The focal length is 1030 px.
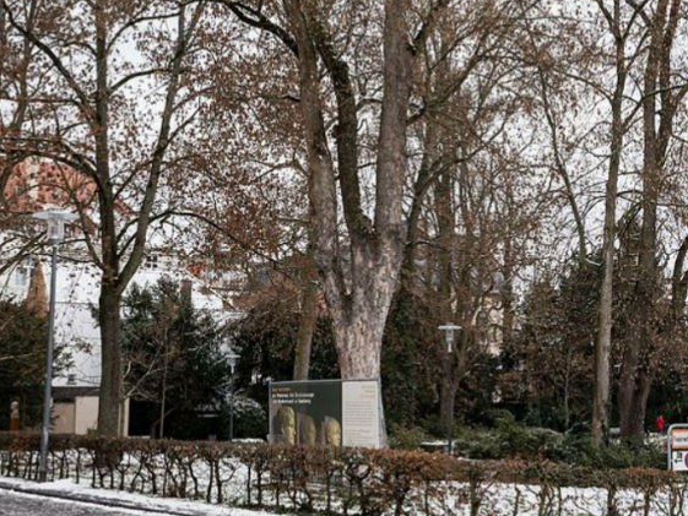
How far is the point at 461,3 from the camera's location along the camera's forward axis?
23930mm

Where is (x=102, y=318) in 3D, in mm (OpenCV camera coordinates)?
(-5308, 1330, 23368)

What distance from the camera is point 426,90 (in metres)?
22.6

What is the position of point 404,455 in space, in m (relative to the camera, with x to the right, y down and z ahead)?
(0.75, 2.46, 12.81)

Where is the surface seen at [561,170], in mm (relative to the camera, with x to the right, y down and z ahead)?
(5064, -2037, 23666)

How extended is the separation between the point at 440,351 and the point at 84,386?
639 inches

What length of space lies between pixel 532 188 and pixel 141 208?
32.7ft

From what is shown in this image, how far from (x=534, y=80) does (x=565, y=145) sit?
5.97 feet

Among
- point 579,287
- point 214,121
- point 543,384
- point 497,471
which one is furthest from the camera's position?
point 543,384

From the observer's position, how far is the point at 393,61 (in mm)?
18819

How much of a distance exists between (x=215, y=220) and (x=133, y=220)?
2.22 m

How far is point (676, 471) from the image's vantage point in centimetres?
1333

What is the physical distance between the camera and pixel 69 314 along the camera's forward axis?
160ft

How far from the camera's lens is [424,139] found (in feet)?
94.4

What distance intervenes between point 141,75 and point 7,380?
16494 mm

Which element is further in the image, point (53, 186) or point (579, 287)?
point (579, 287)

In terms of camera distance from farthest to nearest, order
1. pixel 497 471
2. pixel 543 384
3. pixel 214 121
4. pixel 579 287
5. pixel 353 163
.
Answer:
pixel 543 384
pixel 579 287
pixel 214 121
pixel 353 163
pixel 497 471

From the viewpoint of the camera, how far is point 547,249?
29006mm

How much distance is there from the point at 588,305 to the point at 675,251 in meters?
2.99

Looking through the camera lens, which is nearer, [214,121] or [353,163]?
[353,163]

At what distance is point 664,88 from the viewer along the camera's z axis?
20523 mm

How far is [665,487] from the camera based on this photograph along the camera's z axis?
11792mm
